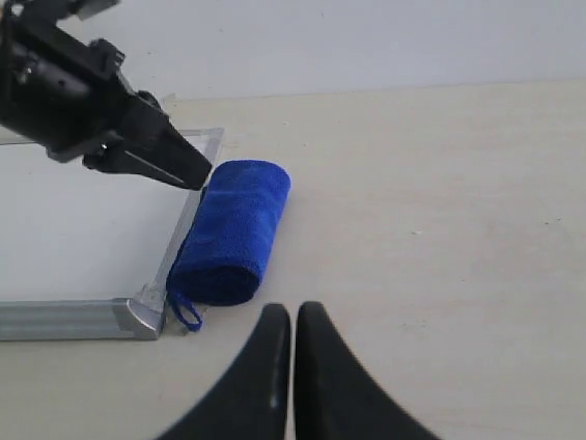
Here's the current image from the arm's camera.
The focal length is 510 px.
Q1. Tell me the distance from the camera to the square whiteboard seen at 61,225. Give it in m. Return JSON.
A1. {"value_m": 0.470}

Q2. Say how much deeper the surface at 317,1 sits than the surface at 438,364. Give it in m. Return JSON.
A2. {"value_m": 0.285}

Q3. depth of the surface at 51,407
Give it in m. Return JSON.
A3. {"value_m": 0.330}

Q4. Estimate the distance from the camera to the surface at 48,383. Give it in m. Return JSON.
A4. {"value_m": 0.345}

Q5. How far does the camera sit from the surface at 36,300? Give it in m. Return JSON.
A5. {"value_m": 0.393}

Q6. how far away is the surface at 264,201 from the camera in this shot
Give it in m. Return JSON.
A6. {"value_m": 0.421}

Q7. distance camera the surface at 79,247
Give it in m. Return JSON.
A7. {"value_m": 0.441}

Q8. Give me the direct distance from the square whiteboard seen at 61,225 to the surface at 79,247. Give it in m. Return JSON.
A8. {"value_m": 0.044}

